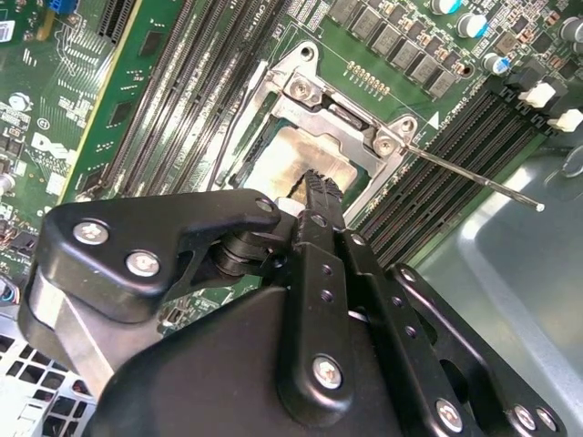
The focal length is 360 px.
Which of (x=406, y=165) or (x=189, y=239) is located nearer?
(x=189, y=239)

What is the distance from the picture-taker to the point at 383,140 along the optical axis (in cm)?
16.2

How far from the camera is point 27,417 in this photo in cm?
21.4

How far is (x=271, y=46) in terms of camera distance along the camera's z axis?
145 mm

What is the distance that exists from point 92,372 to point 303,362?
37mm

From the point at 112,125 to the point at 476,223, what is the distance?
180mm

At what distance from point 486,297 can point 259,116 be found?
0.132 meters

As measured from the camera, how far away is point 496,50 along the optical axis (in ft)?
0.488

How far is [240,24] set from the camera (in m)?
0.140

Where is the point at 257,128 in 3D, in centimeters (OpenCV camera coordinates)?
(-1.4, -3.9, 16.1)

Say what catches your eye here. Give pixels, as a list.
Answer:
- thin lever rod (474, 177)

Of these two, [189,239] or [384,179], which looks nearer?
[189,239]

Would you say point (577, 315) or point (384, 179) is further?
point (384, 179)

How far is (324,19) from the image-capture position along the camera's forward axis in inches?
5.55

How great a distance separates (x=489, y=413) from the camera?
0.082 meters

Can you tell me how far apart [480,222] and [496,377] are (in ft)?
0.391

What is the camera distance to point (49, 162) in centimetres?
16.9

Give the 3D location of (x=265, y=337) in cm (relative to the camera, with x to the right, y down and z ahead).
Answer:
(-0.5, 2.4, 7.2)
